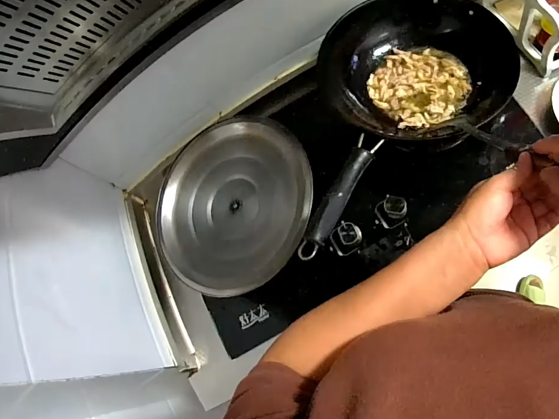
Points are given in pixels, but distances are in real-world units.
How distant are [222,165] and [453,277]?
1.631ft

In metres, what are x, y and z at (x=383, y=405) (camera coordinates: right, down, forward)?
(0.060, 0.125, 0.206)

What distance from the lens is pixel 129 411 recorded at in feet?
2.62

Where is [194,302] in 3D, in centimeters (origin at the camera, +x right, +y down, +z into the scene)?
(-18.5, 18.2, 74.7)

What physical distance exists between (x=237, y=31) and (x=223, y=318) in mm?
535

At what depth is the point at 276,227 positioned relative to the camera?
62.9 cm

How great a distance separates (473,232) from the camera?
0.29 m

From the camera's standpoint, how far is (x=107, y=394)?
77.3 centimetres

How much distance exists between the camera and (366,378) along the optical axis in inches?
9.19

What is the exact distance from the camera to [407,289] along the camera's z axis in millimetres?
307

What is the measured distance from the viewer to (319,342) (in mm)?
330

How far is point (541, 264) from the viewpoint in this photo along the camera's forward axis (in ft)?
3.79

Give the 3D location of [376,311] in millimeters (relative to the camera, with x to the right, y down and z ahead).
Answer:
(85, 91, 315)

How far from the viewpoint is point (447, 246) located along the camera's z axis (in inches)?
11.68
